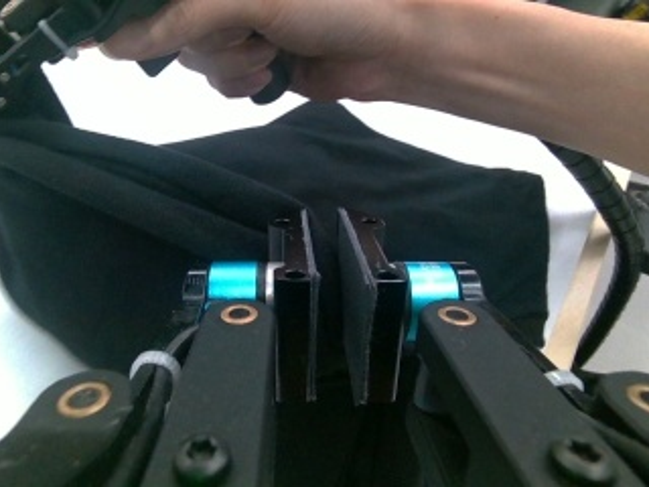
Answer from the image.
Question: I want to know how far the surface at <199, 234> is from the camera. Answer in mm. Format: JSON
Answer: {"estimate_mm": 121}

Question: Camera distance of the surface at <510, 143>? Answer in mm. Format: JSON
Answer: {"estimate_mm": 410}

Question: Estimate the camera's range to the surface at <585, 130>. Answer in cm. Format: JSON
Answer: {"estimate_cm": 21.6}

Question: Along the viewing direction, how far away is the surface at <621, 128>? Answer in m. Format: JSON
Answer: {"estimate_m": 0.210}

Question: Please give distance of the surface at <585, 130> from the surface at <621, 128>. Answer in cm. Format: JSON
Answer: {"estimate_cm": 1.4}

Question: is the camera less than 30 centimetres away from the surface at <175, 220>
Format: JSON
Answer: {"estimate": true}

